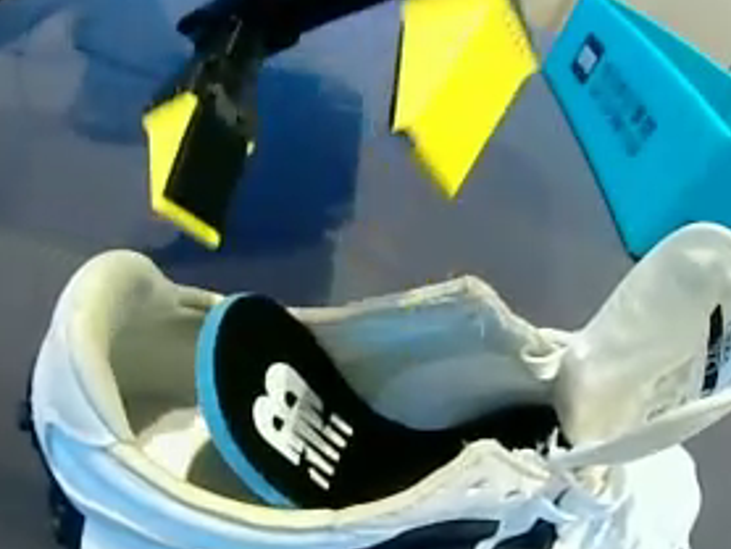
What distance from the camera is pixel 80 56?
0.41 meters

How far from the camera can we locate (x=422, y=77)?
0.11 metres

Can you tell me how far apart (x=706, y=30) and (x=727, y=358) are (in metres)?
2.47

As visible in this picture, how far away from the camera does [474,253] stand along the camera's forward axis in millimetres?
362

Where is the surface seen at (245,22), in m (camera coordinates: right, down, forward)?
(-0.036, -0.085, 0.167)

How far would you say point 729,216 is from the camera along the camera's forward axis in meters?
0.39

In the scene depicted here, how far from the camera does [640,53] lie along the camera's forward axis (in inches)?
18.28

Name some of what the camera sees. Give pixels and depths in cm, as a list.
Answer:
- shoe (332,521): 12.5 cm

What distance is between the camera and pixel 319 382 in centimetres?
16.3

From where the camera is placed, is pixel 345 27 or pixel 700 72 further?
pixel 700 72

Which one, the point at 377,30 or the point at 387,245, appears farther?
the point at 377,30

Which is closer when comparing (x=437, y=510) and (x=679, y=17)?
(x=437, y=510)

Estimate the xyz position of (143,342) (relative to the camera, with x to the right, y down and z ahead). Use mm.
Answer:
(-63, 18, 149)

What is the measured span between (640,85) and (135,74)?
43.8cm

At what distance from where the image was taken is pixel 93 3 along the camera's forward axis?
49.4 cm

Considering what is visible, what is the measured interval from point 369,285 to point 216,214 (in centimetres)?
18.5

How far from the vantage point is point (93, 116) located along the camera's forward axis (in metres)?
0.35

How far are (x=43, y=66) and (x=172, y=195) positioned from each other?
381 mm
